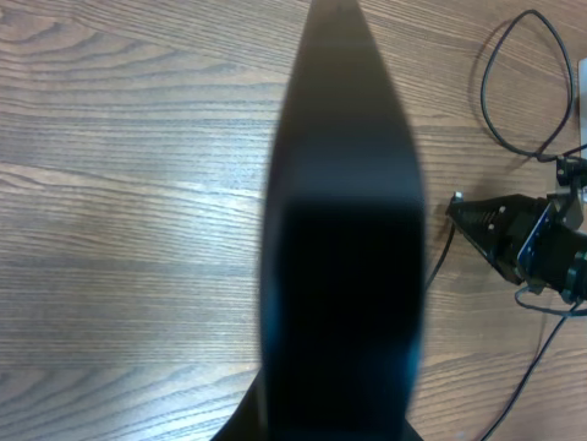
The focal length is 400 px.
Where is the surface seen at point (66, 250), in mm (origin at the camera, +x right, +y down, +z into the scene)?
(-186, 25, 331)

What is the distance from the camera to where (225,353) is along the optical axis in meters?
0.37

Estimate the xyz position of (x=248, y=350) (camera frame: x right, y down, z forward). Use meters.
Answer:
(-0.042, 0.124, 0.381)

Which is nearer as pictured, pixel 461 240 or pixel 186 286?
pixel 186 286

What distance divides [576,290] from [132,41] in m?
0.45

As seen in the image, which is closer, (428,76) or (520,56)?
(428,76)

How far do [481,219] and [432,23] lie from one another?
24.2 centimetres

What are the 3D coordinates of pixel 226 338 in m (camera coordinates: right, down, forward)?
(-0.062, 0.110, 0.374)

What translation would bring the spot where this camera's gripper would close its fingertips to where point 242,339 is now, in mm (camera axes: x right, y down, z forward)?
(-50, 79, 284)

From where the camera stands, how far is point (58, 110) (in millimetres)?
332

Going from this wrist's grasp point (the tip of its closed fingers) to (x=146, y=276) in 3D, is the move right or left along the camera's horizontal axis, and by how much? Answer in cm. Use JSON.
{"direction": "left", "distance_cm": 13.1}

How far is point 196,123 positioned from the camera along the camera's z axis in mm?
369

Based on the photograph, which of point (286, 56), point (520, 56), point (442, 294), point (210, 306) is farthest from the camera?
point (520, 56)

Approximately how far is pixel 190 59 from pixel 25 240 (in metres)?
0.21

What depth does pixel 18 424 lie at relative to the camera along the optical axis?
318 mm

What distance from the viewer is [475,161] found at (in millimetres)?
480

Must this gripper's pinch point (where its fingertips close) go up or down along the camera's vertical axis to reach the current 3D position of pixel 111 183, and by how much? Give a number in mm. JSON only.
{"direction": "up", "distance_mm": 66}

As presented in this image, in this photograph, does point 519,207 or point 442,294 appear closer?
point 519,207

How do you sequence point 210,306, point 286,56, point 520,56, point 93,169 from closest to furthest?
point 93,169, point 210,306, point 286,56, point 520,56

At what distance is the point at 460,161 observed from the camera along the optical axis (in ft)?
1.55

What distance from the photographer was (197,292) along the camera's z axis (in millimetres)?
366

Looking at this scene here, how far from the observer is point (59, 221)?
0.33 m

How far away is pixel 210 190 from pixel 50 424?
231 millimetres

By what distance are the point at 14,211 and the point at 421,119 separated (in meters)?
0.41

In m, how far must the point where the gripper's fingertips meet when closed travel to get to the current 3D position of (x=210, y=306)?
0.29

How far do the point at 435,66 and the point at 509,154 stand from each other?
151 millimetres

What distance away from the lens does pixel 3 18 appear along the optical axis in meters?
0.32
